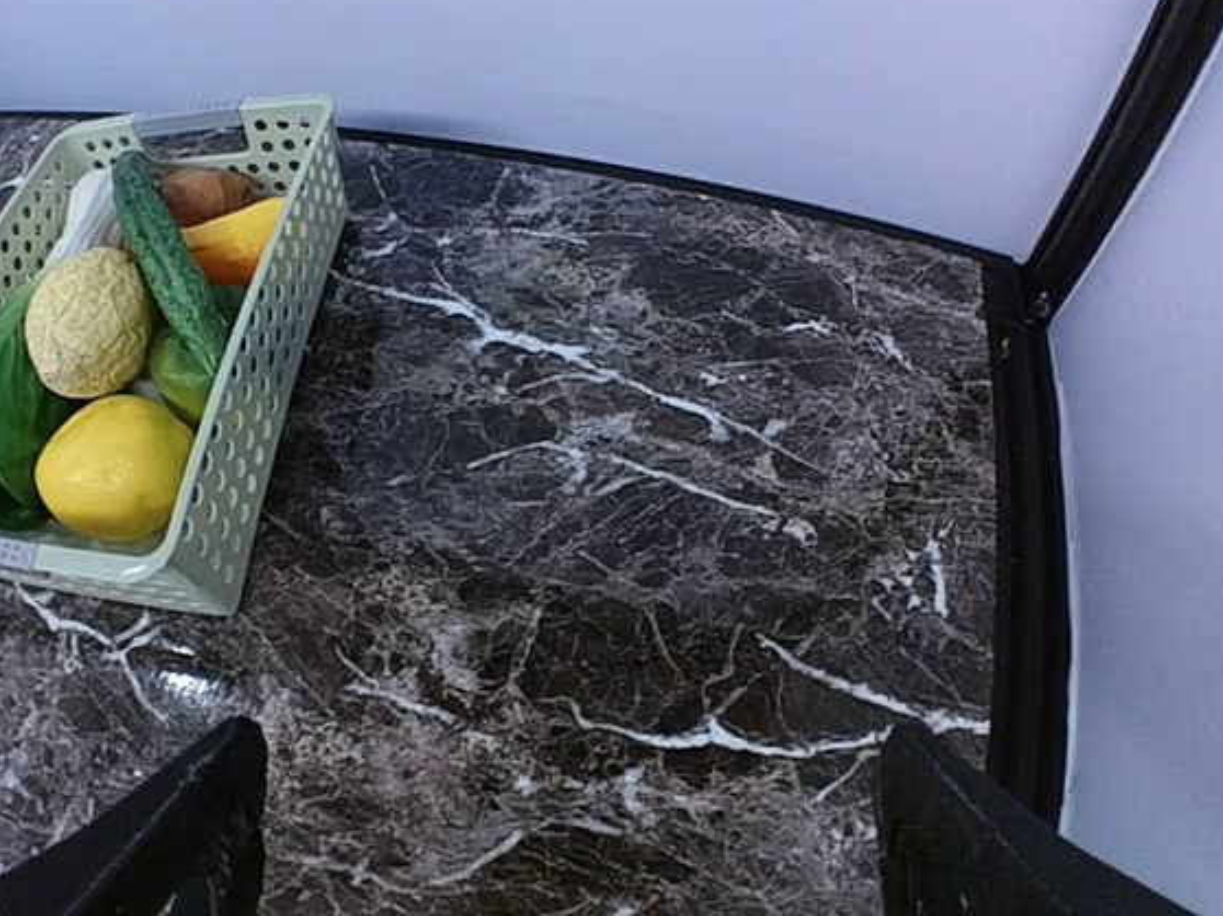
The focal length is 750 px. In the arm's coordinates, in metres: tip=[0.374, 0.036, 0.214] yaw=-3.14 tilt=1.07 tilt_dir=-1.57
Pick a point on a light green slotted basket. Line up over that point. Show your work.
Light green slotted basket: at (191, 566)
Where the gripper would land: (575, 831)
Offset right in the picture ≈ -0.146 m
Offset up in the picture ≈ 0.084 m
Picture right, in the arm's axes = (cos(yaw), sin(yaw)) = (cos(-3.14), sin(-3.14)) = (-1.000, -0.002)
Picture up, in the arm's axes = (-sin(yaw), cos(yaw)) = (0.002, -1.000)
Move = offset right × picture right + offset up × picture up = -0.146 × (-1.000, -0.002) + 0.084 × (0.002, -1.000) = (0.146, -0.084) m
New position = tip + move = (0.374, 0.036) + (0.146, -0.084) = (0.520, -0.048) m
Length of the move = √(0.146² + (-0.084)²) = 0.168 m
Lined up before the move (within 0.02 m)? 0.168 ≥ 0.02, so no
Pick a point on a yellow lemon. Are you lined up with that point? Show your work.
Yellow lemon: at (110, 472)
Where the gripper would land: (575, 831)
Offset right in the picture ≈ -0.205 m
Offset up in the picture ≈ 0.128 m
Picture right, in the arm's axes = (cos(yaw), sin(yaw)) = (cos(-3.14), sin(-3.14)) = (-1.000, -0.002)
Picture up, in the arm's axes = (-sin(yaw), cos(yaw)) = (0.002, -1.000)
Move = offset right × picture right + offset up × picture up = -0.205 × (-1.000, -0.002) + 0.128 × (0.002, -1.000) = (0.205, -0.128) m
New position = tip + move = (0.374, 0.036) + (0.205, -0.128) = (0.579, -0.092) m
Length of the move = √(0.205² + (-0.128)²) = 0.242 m
Lined up (within 0.02 m)? 0.242 ≥ 0.02, so no
